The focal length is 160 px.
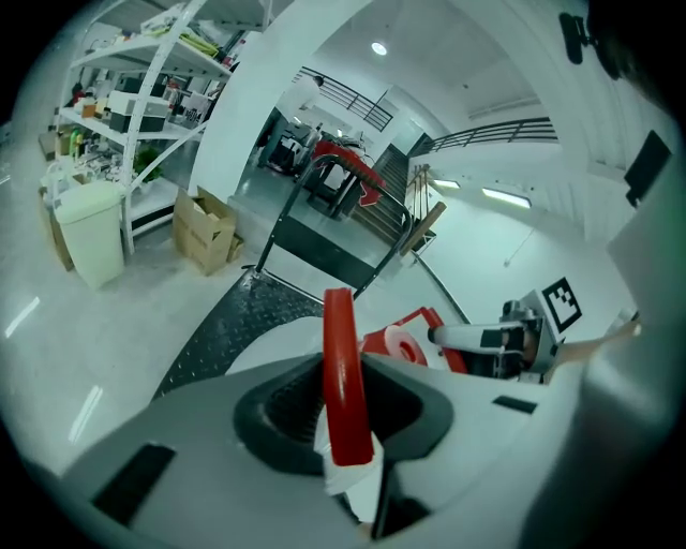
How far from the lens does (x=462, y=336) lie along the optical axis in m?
0.141

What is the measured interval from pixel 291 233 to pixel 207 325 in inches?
19.21

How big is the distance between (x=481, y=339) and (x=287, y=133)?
3.383 meters

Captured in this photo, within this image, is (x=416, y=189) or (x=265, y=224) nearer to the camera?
(x=265, y=224)

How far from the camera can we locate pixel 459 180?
11.736ft

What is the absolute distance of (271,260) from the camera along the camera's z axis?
1.168m

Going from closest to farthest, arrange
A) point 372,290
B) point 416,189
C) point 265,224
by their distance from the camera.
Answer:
point 265,224 < point 372,290 < point 416,189

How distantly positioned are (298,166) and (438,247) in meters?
3.877

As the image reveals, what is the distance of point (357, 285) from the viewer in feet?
2.561

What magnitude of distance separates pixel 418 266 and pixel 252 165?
3.776 meters

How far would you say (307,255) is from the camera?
702mm

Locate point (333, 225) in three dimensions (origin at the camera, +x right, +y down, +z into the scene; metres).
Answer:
(-0.073, -0.610, 1.964)

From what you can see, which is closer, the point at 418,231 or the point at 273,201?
the point at 273,201

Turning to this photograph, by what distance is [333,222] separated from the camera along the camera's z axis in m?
2.061

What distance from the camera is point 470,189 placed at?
3.457m

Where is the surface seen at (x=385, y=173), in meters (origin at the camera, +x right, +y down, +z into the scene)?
(1.261, -2.813, 3.965)

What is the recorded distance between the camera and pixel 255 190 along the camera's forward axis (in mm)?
1459

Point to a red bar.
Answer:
[341,375]
